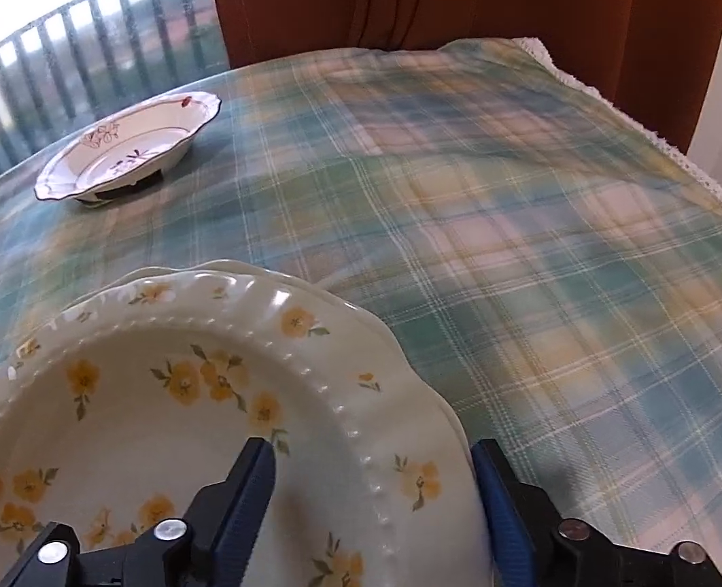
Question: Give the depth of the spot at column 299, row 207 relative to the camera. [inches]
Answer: 9.6

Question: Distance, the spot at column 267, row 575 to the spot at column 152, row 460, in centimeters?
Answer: 5.8

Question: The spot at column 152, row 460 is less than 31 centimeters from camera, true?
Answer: Yep.

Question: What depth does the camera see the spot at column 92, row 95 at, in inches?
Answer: 60.5

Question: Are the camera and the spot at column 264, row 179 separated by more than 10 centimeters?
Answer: Yep.

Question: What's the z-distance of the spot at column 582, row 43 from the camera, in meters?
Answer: 0.423

